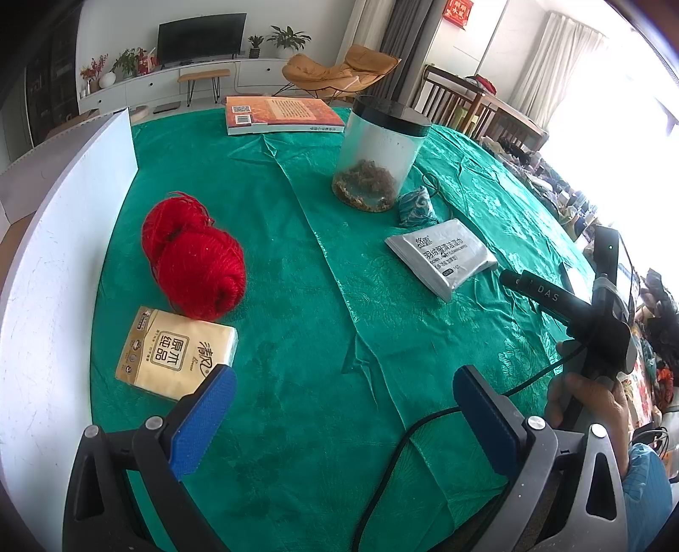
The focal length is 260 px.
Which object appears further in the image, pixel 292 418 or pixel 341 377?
pixel 341 377

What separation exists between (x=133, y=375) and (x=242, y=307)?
95mm

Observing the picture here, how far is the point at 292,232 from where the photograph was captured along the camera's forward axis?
0.237 m

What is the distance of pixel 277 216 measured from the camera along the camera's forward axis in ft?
0.803

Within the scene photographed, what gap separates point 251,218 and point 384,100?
19.3 cm

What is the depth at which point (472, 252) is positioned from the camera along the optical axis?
0.841 feet

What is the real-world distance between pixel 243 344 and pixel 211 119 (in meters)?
0.442

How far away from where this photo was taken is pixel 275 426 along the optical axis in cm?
14.2

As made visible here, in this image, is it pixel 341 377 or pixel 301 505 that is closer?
pixel 301 505

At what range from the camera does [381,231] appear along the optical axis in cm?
26.8

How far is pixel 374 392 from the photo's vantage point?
0.557ft

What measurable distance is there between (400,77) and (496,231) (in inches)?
97.87

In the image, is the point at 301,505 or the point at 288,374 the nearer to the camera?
the point at 301,505

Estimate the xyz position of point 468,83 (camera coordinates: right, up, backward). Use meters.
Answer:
(0.986, 1.639, -1.384)

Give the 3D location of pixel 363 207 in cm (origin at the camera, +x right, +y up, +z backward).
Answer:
(2.2, 9.4, -27.8)

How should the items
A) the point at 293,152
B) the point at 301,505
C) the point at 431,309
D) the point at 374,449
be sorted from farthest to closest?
the point at 293,152 > the point at 431,309 > the point at 374,449 > the point at 301,505

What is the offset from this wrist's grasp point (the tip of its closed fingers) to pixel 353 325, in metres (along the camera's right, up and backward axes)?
(0.008, 0.009, -0.066)

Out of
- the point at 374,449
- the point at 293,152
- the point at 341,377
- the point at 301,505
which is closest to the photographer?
the point at 301,505

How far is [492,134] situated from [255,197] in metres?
3.440

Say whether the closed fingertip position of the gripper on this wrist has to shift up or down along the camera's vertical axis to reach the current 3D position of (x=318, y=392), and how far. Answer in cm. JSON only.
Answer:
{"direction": "down", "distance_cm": 3.1}

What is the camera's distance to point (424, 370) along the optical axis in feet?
0.616

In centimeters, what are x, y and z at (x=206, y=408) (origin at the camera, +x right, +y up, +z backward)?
(-5.1, -4.3, -8.1)

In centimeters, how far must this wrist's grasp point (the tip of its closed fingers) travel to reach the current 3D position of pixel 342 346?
5.5

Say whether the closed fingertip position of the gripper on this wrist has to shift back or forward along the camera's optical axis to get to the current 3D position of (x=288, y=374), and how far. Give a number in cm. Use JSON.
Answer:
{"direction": "forward", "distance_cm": 3.4}

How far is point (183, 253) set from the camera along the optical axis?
0.435ft

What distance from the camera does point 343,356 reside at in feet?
0.593

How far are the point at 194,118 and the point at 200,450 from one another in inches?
21.07
